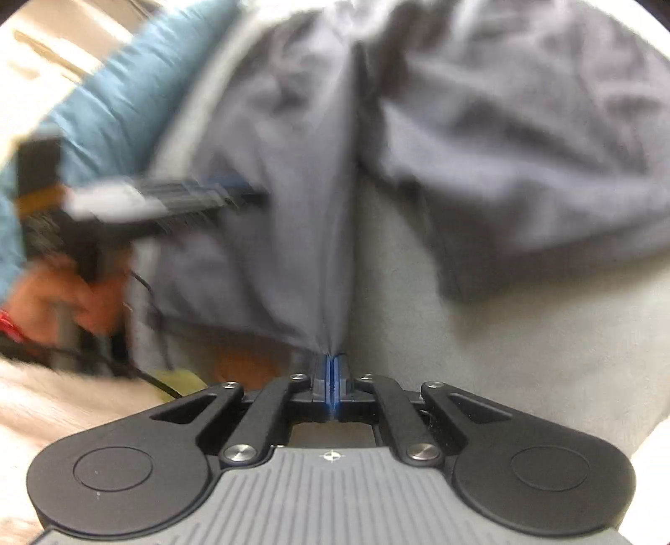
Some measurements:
Prompt: Tell me the distance from the camera to the pillow at (138, 101). [m] Number only.
Response: 0.402

Prompt: When you look at this photo, can you tell me which of the two, the shorts at (310, 189) or pixel (240, 410), is positioned farther away from the camera that took it?
Response: shorts at (310, 189)

Prompt: Is pixel (118, 160) farther from the camera than pixel (329, 140), or is it the other way around?
Response: pixel (118, 160)

Prompt: What's the depth to pixel (546, 359)? [m] Number only.
Response: 0.134

